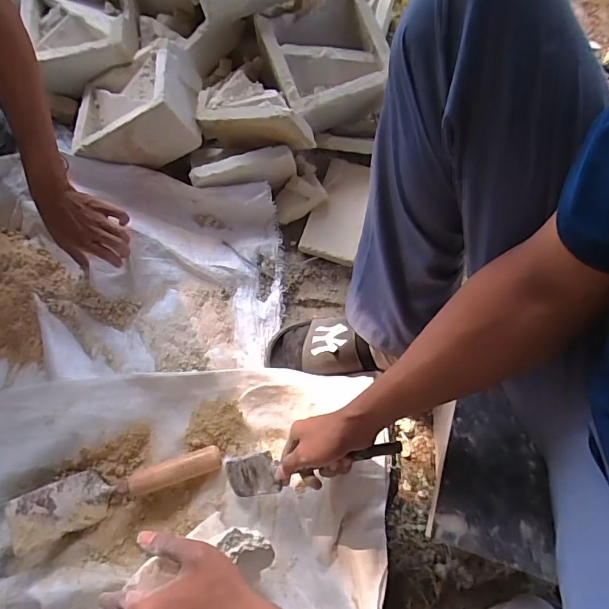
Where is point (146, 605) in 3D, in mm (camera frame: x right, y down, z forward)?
(-132, 252, 373)

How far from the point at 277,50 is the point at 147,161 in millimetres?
289

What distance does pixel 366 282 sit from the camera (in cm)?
59.3

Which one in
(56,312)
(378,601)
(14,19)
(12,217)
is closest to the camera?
(378,601)

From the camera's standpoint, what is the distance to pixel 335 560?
0.575 metres

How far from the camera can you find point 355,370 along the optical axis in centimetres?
63.8

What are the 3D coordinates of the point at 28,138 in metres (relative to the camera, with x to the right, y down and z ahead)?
(-0.389, -0.234, 0.629)

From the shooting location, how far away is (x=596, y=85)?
1.293ft

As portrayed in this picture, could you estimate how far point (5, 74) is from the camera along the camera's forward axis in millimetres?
595

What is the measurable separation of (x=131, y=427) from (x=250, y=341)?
0.686 ft

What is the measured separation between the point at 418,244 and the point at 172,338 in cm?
41.0

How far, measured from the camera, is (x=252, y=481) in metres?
0.591

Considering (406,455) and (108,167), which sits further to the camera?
(108,167)

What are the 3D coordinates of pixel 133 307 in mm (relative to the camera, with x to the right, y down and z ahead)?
(-277, 5, 723)

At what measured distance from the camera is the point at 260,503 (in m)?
0.610

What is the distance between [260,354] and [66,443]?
0.968 feet

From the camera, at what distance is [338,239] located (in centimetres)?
75.8

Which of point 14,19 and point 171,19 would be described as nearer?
point 14,19

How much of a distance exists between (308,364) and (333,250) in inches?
8.61

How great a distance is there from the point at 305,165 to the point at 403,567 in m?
0.664

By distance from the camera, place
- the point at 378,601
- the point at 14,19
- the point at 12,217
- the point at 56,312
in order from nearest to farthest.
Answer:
1. the point at 378,601
2. the point at 14,19
3. the point at 56,312
4. the point at 12,217

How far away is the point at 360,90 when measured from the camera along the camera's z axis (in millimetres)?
754

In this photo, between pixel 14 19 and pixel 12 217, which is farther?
pixel 12 217
